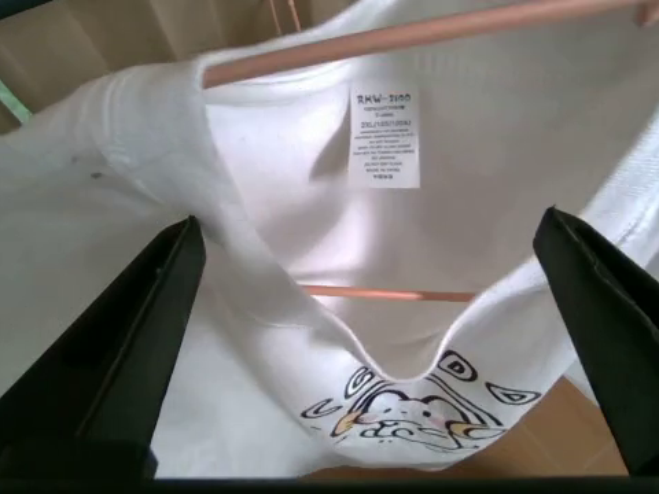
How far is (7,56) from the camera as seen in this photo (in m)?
0.482

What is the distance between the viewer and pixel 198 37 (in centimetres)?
60.0

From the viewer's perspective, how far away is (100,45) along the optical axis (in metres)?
0.535

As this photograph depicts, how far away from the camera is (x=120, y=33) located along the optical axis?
53.7cm
